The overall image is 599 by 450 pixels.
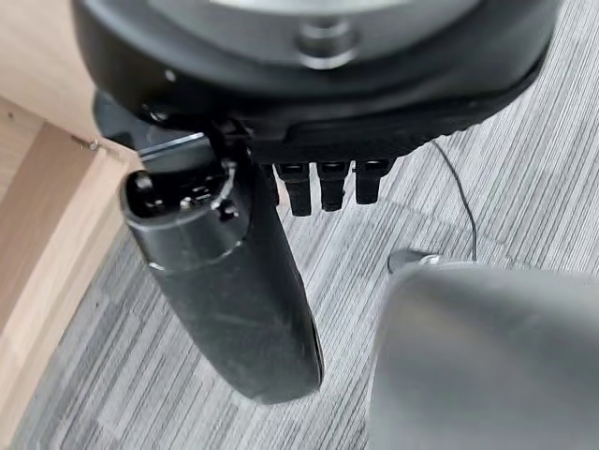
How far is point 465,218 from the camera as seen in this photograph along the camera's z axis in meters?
0.533

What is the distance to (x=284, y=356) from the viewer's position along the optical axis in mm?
80

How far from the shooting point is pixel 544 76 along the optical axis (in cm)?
56.1

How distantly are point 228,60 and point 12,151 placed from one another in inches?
35.10

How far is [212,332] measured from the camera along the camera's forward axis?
0.222 ft

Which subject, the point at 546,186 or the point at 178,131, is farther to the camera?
the point at 546,186

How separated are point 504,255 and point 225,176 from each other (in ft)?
1.963

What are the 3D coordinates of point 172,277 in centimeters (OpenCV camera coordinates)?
(-2.8, 1.0, 6.2)

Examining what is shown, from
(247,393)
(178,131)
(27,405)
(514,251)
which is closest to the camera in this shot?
(178,131)

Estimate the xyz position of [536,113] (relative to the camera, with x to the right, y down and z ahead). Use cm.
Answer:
(47.1, -23.4, 54.9)

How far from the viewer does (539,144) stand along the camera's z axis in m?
0.537

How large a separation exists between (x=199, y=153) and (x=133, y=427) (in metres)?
0.749

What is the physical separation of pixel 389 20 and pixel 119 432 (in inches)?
31.83

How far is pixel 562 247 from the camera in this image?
19.54 inches

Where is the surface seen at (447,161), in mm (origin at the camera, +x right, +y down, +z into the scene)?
(299, -142, 560)

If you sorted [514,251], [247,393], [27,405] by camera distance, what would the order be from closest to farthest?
[247,393] < [514,251] < [27,405]

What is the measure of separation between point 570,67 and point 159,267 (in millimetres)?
833

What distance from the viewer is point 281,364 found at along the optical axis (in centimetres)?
8.0

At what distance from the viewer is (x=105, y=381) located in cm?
61.3

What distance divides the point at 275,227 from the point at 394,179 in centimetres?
54.9

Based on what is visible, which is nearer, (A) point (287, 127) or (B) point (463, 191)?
(A) point (287, 127)

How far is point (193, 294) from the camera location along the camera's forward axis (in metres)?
0.065

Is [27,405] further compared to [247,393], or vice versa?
[27,405]
